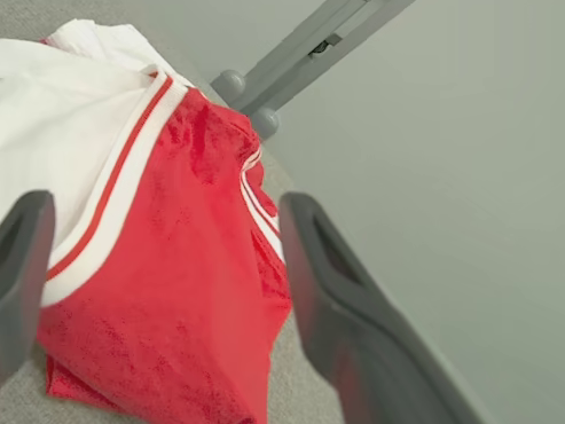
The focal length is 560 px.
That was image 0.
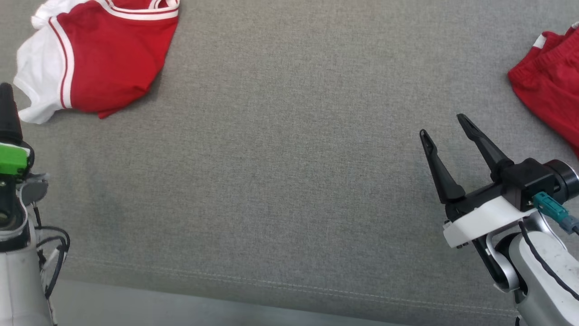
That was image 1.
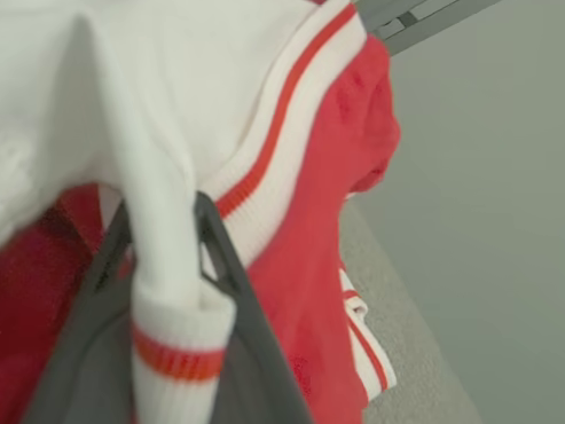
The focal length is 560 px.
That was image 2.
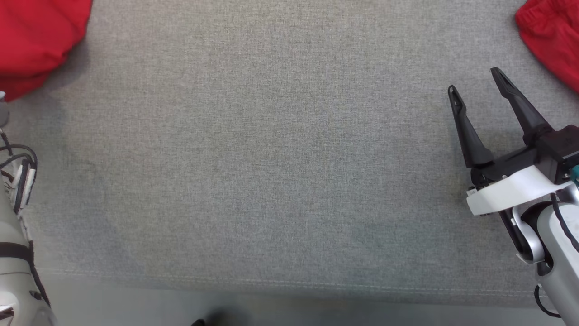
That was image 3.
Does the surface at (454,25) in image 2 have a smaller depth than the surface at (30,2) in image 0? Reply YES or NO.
NO
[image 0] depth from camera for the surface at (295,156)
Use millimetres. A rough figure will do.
749
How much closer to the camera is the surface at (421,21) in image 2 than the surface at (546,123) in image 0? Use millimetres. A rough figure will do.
118
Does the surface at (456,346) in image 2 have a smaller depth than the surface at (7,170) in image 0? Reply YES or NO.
NO
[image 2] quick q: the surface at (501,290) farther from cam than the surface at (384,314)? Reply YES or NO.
YES
